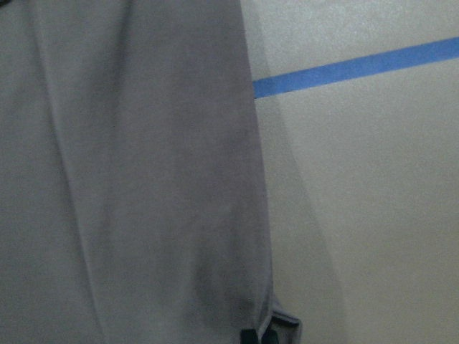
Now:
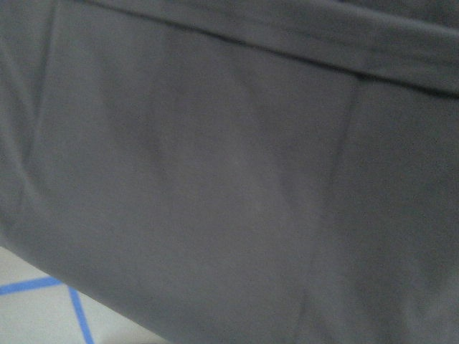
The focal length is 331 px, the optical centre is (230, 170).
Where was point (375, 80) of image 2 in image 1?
out of view
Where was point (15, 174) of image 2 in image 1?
out of view
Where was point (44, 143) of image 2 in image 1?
out of view
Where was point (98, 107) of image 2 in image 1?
out of view
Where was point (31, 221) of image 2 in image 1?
out of view
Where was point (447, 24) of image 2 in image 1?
out of view
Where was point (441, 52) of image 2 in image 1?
out of view
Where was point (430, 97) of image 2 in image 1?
out of view
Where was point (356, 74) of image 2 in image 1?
out of view
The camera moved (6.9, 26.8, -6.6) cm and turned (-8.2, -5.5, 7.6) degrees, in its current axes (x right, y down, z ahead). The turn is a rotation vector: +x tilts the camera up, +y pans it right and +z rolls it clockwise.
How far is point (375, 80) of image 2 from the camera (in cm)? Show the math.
Same point in image 1: out of view, so can't triangulate
Depth ≈ 22.1 cm
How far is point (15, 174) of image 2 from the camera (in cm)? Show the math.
Same point in image 1: out of view, so can't triangulate
Depth ≈ 32.3 cm
